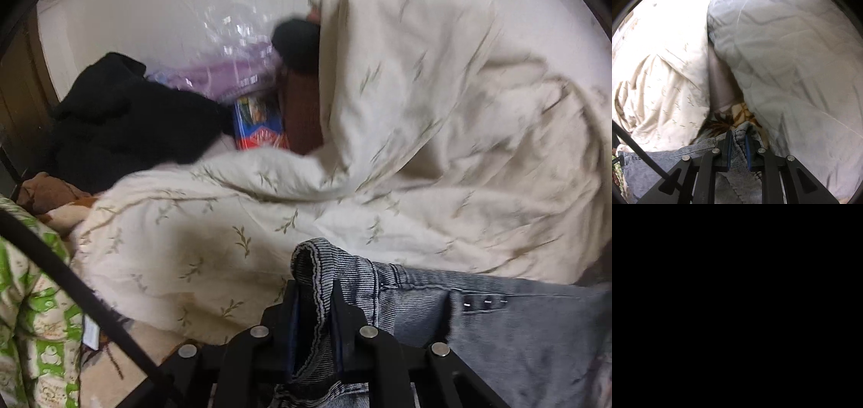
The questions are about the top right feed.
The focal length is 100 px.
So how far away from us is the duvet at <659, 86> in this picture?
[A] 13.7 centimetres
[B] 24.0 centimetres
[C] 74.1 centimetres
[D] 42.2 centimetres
B
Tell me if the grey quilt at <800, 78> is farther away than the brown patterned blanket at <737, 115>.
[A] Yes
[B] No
B
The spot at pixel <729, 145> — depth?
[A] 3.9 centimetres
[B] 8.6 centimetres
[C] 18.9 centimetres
B
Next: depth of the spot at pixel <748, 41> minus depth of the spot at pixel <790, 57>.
2.5 centimetres.
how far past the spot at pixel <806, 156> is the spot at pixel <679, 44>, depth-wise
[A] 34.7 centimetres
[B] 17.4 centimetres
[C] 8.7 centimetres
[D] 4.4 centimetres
C
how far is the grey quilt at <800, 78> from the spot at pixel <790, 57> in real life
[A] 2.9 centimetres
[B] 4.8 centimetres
A
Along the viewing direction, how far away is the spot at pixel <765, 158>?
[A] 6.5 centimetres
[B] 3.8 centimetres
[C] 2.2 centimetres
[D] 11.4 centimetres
A
